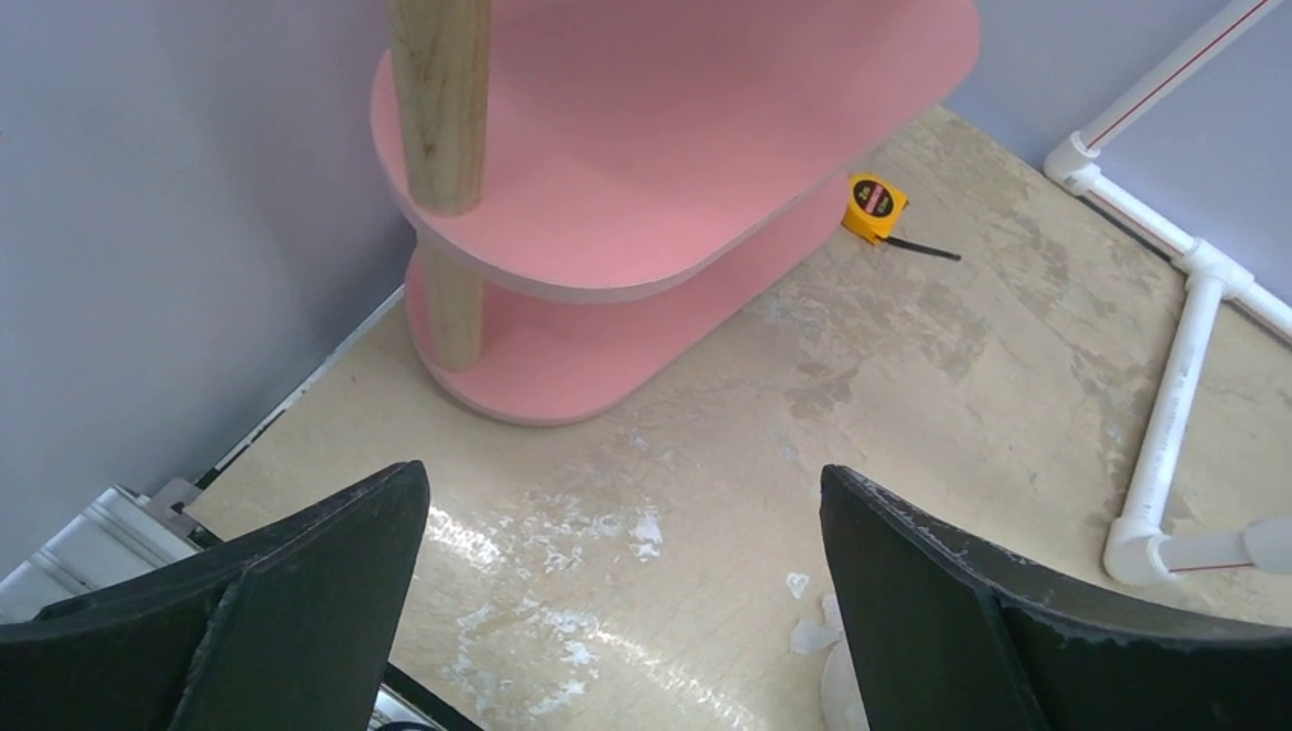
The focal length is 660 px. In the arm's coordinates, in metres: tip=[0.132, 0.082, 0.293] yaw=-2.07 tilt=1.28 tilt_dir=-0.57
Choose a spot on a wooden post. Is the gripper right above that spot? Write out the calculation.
Wooden post: pixel (454, 168)
Going straight down, the gripper lands at: (526, 596)
Offset right in the picture: about -0.055 m
Offset up in the picture: about 0.127 m
Picture right, in the arm's axes = (cos(yaw), sin(yaw)) = (cos(-2.07), sin(-2.07)) = (-0.479, -0.878)
Picture up, in the arm's axes = (-sin(yaw), cos(yaw)) = (0.878, -0.479)
Move = offset right * picture right + offset up * picture up = -0.055 * (-0.479, -0.878) + 0.127 * (0.878, -0.479) = (0.138, -0.013) m
New position = tip + move = (0.132, 0.082) + (0.138, -0.013) = (0.270, 0.069) m
Distance to move = sqrt(0.138^2 + (-0.013)^2) = 0.139 m
Lined up (within 0.02 m)? 0.139 >= 0.02, so no
